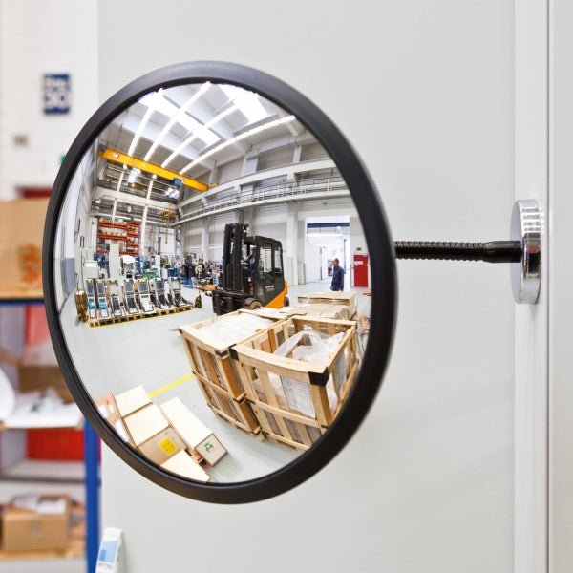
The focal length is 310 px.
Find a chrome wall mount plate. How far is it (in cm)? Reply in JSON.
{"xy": [530, 251], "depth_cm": 23.4}
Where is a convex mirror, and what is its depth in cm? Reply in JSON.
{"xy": [219, 280], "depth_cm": 22.3}
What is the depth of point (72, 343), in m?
0.26
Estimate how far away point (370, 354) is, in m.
0.18
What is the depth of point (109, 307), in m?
0.25
